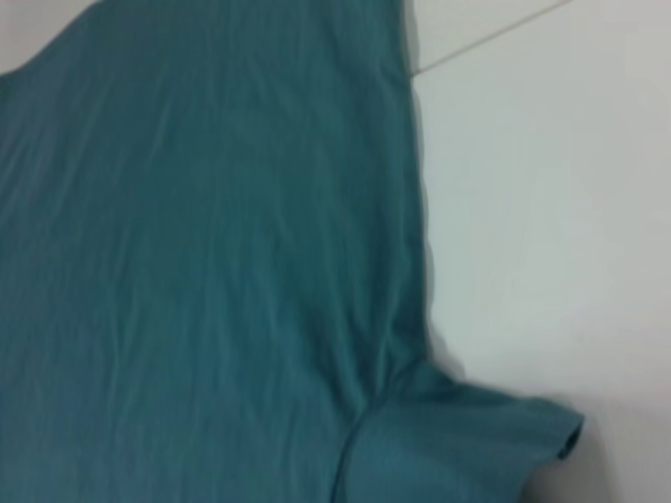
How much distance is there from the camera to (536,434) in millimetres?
261

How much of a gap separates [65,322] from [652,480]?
1.419 ft

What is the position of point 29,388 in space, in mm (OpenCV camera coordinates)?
(-247, 106, 507)

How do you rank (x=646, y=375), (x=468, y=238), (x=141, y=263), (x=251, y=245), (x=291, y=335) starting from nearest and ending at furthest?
(x=646, y=375), (x=468, y=238), (x=291, y=335), (x=251, y=245), (x=141, y=263)

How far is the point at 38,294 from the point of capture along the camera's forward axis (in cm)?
54.9

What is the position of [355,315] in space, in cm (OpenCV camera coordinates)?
(0.7, 3.3, 34.0)

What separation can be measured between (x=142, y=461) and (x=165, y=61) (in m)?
0.34

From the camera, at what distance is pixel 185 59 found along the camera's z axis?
540mm

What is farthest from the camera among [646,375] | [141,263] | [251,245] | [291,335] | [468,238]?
[141,263]

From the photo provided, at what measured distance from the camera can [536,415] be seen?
0.27 meters

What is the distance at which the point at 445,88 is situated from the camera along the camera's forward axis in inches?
14.26

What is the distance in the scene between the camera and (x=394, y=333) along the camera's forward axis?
323 mm

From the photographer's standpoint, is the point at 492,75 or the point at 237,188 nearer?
the point at 492,75

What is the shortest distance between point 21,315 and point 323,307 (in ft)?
1.09

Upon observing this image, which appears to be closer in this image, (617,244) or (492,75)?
(617,244)

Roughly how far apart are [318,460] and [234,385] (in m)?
0.08

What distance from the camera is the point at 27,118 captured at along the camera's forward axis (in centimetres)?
68.7

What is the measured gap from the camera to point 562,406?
268 millimetres

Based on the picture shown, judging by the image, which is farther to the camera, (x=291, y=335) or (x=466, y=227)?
(x=291, y=335)

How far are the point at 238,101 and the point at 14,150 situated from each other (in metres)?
0.34

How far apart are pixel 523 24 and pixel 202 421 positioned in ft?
0.96

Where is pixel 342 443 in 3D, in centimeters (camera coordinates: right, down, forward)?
(0.0, 9.5, 31.9)

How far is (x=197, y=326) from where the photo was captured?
0.42m
